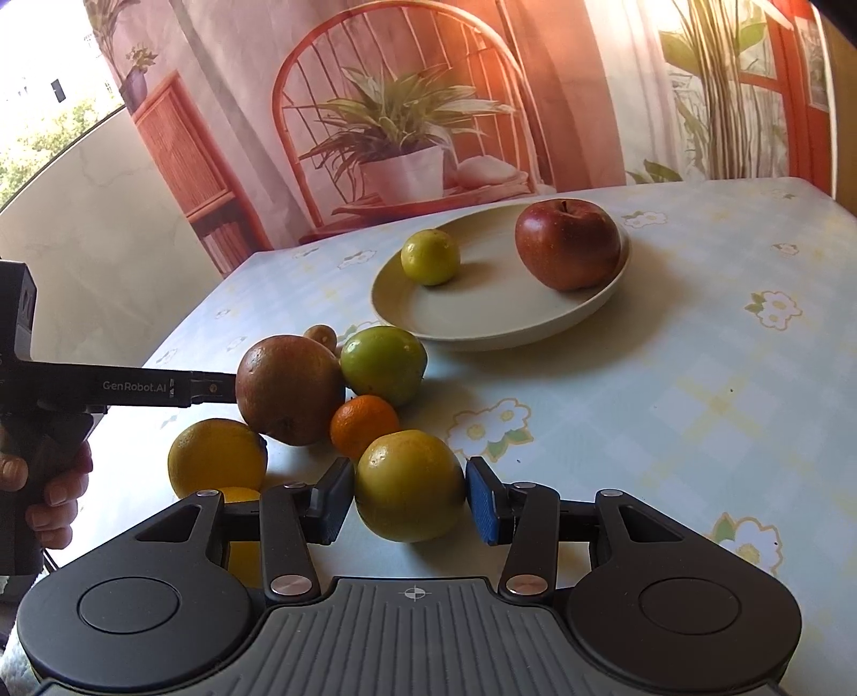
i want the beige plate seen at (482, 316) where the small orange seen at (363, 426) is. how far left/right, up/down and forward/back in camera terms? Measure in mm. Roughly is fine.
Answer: left 72, down 64, back 72
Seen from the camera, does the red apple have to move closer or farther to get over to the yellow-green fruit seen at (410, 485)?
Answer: closer
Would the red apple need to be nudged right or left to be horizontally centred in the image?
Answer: left
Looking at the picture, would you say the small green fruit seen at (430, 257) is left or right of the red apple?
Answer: left
